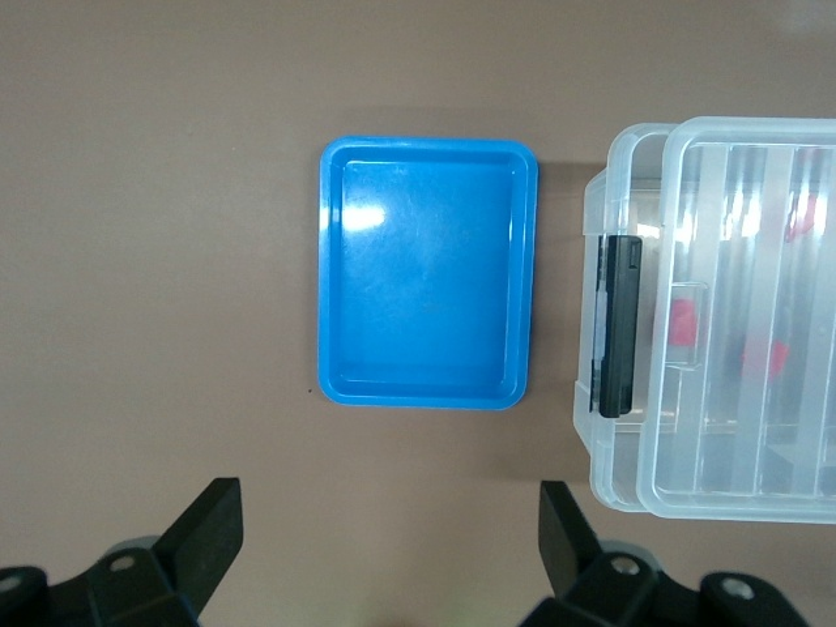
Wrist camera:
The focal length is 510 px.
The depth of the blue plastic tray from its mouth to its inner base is 26 mm.
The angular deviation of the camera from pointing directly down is 7 deg.
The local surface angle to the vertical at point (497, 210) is 90 deg.
